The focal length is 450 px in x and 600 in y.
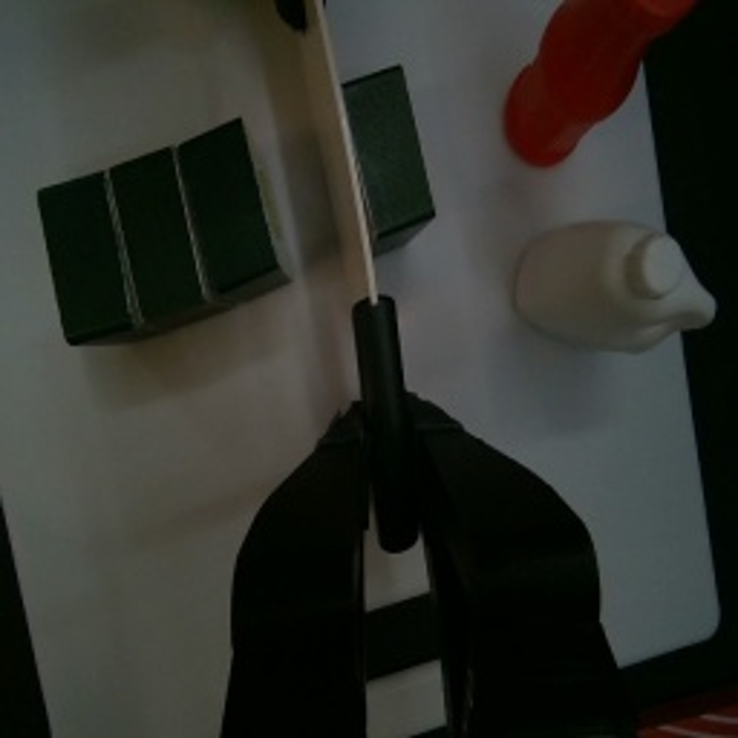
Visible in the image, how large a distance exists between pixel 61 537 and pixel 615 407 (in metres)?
0.221

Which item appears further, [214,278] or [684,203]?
[684,203]

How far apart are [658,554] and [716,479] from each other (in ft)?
0.113

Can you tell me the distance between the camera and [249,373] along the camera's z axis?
17.5 centimetres

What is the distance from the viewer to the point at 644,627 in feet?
0.610

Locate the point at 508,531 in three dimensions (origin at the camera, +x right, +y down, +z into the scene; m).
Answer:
(0.023, 0.021, 0.076)

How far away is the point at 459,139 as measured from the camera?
0.181m

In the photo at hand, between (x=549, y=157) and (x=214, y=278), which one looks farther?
(x=549, y=157)

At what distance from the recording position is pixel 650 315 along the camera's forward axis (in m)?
0.124

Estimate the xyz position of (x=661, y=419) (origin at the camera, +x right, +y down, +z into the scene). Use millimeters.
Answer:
(120, 16, 186)

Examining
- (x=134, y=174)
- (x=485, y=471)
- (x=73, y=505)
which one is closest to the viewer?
(x=485, y=471)

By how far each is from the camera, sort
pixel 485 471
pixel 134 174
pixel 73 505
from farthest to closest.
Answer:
pixel 73 505 > pixel 134 174 > pixel 485 471

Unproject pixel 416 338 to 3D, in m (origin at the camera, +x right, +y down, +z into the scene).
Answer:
(0.018, -0.008, 0.180)

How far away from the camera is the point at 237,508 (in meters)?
0.175

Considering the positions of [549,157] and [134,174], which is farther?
[549,157]

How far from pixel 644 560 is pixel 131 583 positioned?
20.6 cm

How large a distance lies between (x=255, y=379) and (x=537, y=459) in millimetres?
115

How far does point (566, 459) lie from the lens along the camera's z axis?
0.184 m

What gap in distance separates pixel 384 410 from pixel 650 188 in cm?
14.8

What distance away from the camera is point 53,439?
170mm

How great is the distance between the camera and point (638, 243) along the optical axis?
121mm

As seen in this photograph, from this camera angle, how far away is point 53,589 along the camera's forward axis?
0.170 m

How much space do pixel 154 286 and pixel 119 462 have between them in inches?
2.66
